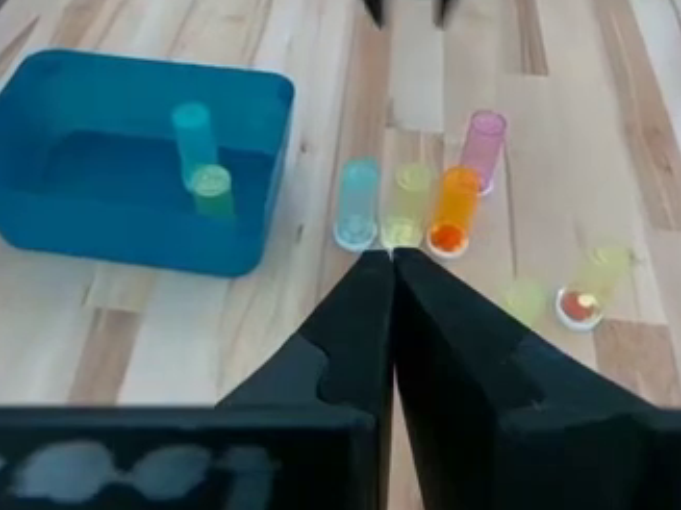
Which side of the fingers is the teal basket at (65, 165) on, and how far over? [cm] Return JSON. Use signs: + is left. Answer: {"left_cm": 19.9}
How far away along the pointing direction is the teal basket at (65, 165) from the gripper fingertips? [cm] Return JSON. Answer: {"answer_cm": 34.1}
